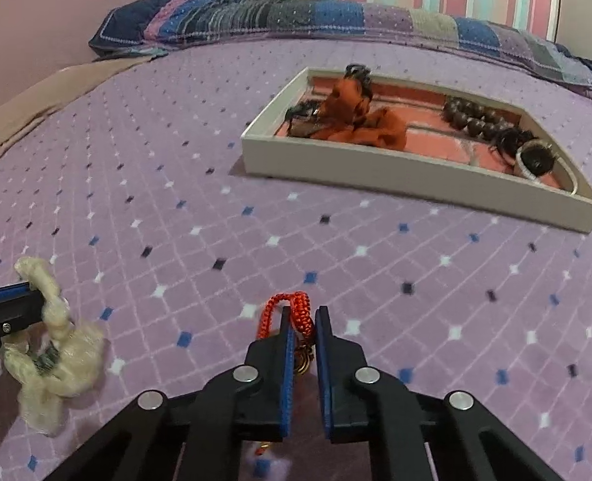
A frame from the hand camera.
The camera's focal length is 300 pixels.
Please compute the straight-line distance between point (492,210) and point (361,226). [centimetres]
Just about 11.6cm.
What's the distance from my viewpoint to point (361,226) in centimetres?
Somewhere near 19.7cm.
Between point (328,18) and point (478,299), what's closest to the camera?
Point (478,299) is the nearer one.
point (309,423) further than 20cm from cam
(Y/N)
N
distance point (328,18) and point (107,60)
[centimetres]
Around 74.5cm.
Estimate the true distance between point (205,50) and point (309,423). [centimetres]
It's about 100.2cm.
